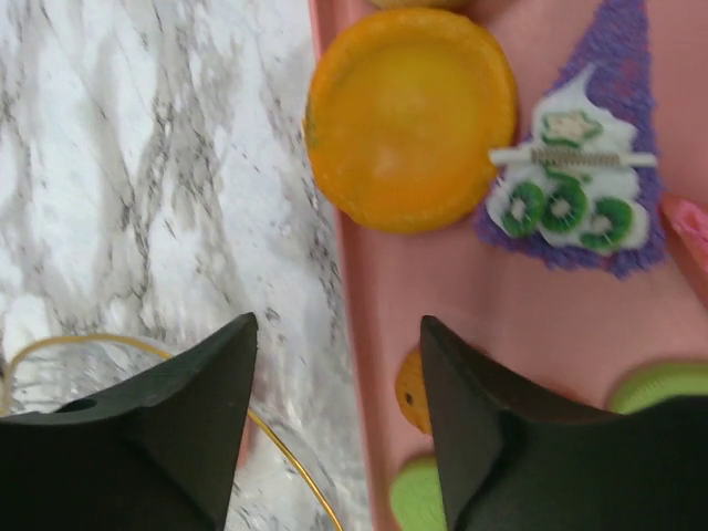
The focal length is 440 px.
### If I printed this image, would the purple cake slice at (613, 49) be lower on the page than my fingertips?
No.

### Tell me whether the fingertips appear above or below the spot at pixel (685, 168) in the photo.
Below.

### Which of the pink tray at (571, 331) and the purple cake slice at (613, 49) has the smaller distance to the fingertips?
The pink tray.

